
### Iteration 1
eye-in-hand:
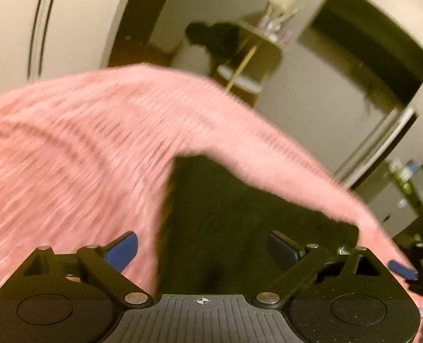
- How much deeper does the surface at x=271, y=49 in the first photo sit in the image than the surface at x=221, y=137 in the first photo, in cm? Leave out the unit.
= 120.2
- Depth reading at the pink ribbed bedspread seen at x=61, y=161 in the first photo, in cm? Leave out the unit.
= 21.4

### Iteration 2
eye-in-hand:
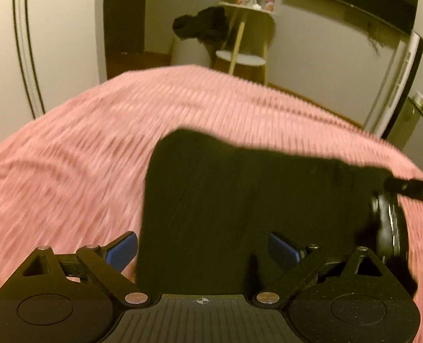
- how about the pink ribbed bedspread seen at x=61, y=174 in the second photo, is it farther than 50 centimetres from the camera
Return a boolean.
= False
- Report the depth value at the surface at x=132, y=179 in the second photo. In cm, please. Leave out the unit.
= 25.9
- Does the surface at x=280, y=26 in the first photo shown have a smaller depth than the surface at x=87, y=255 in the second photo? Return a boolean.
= False
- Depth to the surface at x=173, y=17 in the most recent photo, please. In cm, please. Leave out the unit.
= 185.8
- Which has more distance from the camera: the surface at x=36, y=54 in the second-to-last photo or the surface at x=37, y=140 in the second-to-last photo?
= surface at x=36, y=54 in the second-to-last photo
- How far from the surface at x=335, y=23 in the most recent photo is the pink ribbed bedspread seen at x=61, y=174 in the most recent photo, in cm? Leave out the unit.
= 189.9
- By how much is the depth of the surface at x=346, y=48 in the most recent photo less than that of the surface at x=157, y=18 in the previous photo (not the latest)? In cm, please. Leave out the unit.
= 77.2
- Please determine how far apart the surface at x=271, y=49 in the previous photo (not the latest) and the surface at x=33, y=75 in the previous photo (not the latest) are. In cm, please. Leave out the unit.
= 170.1
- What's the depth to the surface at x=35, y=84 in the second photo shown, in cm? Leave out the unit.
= 80.6
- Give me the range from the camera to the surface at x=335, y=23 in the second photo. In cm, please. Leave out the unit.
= 122.3
